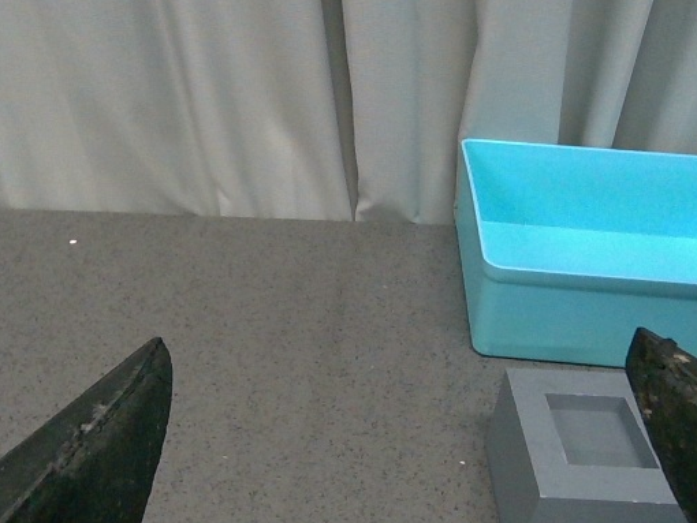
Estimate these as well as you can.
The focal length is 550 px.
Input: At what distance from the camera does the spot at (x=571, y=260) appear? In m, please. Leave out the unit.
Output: 0.601
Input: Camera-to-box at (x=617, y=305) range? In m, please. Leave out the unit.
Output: 0.421
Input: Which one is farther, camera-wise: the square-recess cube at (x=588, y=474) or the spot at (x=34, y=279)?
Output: spot at (x=34, y=279)
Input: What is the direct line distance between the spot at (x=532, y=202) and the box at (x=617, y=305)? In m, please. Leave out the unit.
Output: 0.237
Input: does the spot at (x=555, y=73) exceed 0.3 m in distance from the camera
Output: Yes
